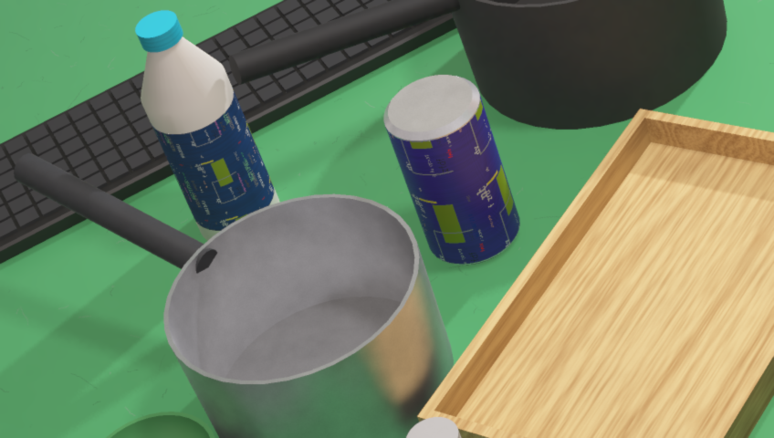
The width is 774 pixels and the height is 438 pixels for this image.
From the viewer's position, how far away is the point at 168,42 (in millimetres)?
1440

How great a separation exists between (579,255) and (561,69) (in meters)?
0.146

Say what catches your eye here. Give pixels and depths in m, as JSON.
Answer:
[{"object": "bottle", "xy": [201, 128], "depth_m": 1.468}, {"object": "can", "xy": [453, 169], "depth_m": 1.390}]

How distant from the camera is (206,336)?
140.7cm

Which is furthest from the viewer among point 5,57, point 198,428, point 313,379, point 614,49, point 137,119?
point 5,57

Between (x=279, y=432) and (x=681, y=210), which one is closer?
(x=279, y=432)

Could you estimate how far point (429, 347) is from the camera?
133.4cm

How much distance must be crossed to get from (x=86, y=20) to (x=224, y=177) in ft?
1.245

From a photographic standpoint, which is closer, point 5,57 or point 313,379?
point 313,379

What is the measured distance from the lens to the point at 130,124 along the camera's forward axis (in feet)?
5.452

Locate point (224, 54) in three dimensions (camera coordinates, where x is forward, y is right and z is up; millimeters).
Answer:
(1698, -131, 133)

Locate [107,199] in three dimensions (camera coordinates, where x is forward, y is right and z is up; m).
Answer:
(1.434, -0.190, 0.013)

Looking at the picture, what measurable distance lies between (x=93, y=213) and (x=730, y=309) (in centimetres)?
43.2

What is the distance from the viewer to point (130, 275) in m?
1.546

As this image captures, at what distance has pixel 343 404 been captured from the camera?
129.7cm

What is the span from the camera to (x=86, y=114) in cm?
168.4

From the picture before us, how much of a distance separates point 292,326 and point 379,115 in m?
0.225

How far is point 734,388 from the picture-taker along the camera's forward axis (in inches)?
51.02
